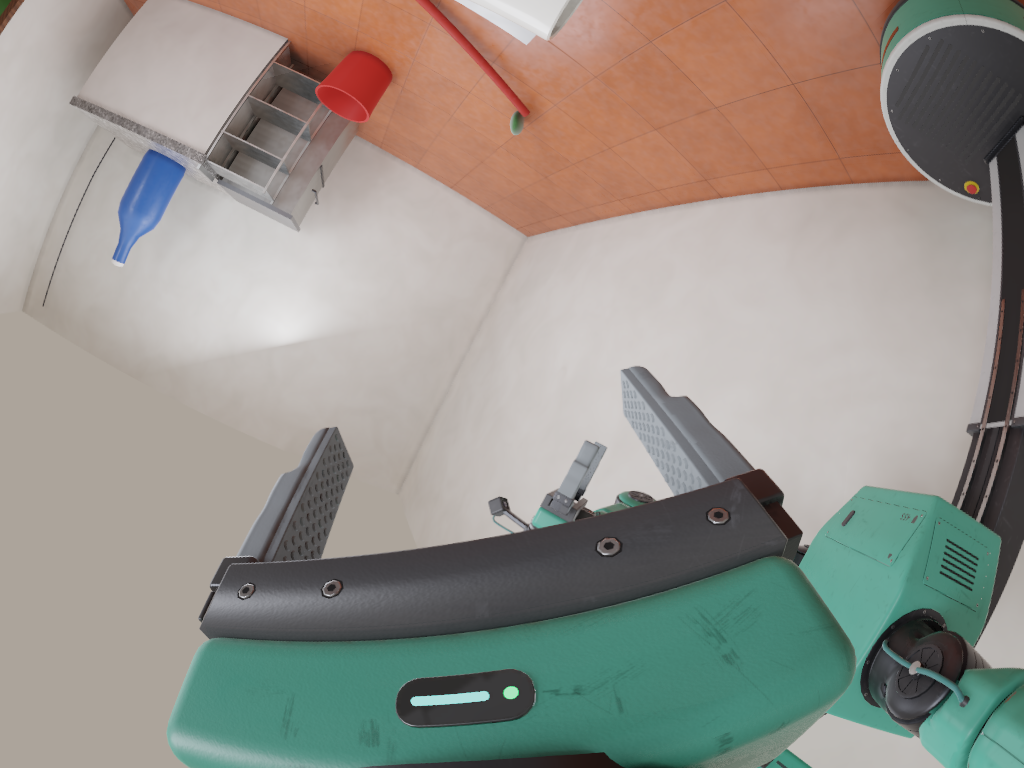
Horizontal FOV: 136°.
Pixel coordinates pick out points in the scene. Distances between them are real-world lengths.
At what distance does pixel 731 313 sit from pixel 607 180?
3.862ft

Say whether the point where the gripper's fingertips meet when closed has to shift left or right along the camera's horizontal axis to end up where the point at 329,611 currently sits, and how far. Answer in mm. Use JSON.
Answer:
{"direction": "left", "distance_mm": 20}

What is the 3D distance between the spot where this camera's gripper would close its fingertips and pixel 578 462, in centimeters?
38.4

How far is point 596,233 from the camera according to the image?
108.95 inches

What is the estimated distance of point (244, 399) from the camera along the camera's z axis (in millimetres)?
3183

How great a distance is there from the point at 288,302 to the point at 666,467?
3.668 meters

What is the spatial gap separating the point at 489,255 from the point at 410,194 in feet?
2.961

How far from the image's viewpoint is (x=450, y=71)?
1.789 metres

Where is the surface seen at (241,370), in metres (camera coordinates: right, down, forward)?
(-2.270, -0.113, 3.130)

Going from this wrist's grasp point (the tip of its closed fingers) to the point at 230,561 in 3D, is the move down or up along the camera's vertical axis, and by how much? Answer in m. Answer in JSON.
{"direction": "down", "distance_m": 0.032}

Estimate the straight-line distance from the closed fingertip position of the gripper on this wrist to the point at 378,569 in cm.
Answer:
9.5

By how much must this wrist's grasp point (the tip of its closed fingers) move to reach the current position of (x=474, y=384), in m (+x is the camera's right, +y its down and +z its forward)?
(-0.287, -0.010, 3.263)

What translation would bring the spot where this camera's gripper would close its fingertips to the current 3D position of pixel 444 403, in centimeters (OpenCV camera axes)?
(-59.4, 16.1, 367.2)

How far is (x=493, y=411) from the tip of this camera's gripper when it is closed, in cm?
278.2

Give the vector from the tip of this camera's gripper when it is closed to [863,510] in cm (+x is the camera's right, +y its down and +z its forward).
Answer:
(56.1, 18.4, 33.2)

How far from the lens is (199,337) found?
292.6cm

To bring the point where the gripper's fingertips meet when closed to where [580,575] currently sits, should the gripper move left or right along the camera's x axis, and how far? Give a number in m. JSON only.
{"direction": "right", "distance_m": 0.023}

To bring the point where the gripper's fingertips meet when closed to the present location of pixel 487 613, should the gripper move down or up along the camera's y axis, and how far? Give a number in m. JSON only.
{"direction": "down", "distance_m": 0.021}

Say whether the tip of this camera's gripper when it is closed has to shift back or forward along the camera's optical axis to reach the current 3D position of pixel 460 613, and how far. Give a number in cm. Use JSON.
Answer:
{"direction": "back", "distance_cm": 10.3}

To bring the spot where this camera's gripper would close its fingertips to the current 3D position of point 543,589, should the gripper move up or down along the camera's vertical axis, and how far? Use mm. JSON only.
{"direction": "down", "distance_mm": 18}
